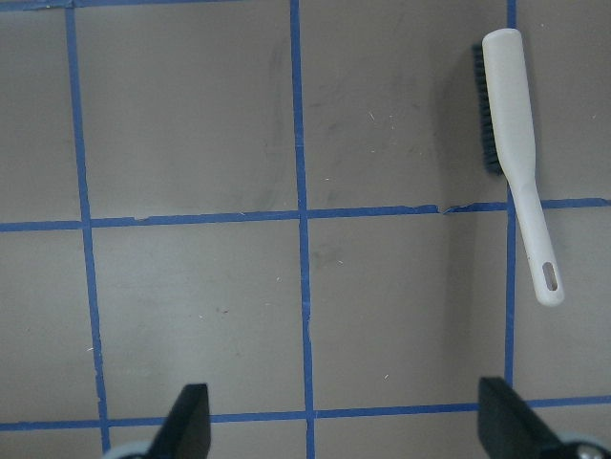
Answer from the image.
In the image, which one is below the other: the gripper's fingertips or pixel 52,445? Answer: Pixel 52,445 appears below the gripper's fingertips in the image.
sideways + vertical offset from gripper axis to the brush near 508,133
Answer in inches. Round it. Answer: The in-plane displacement from the gripper axis to the brush near 508,133 amounts to 7 in to the right and 5 in up.
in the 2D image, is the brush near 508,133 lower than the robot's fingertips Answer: No.
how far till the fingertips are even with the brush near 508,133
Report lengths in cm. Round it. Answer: Approx. 30 cm.
